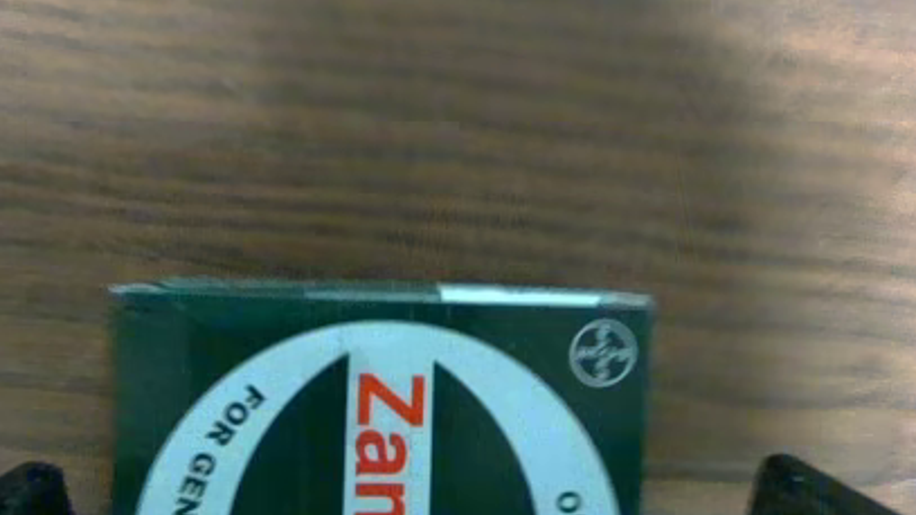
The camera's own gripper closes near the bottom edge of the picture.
Input: In the end effector frame, what up/down move lines me up with the dark green Zam-Buk ointment box at (379, 484) in cm? Use signs: + is down.
Output: -1.1
